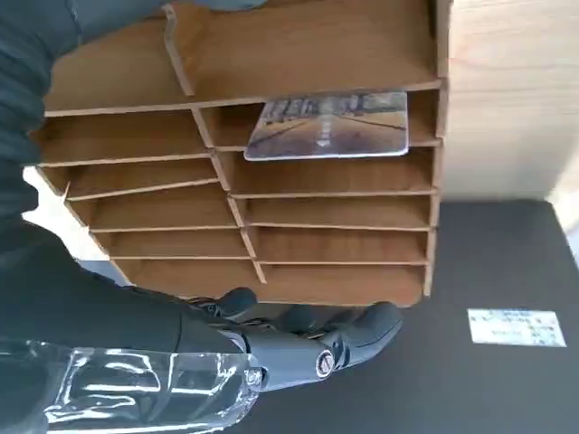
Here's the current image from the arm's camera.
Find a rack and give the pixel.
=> (336, 46)
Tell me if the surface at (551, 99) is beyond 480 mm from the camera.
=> no
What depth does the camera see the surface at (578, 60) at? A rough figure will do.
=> approximately 225 mm
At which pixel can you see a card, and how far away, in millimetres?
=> (326, 125), 139 mm
